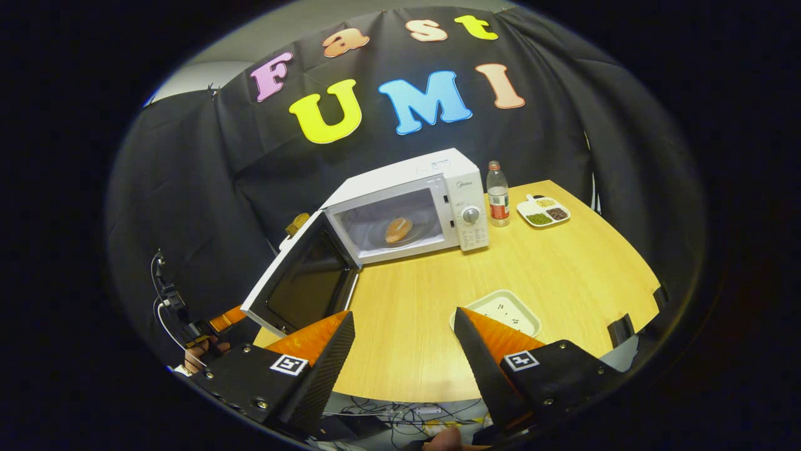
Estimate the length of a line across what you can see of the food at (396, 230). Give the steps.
Actual span ≈ 10.3 cm
Opposite edges: (386, 241), (408, 219)
Span in the image = √((408 - 386)² + (241 - 219)²) = 31 px
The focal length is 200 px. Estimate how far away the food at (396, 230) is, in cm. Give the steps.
Distance from the camera = focal length × actual span / span in the image = 200 × 10.3 / 31 = 66.5 cm
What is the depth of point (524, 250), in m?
0.457
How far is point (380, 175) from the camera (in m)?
0.593
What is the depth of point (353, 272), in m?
0.558
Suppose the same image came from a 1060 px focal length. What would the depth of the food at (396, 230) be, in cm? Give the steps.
Distance from the camera = focal length × actual span / span in the image = 1060 × 10.3 / 31 = 352.2 cm
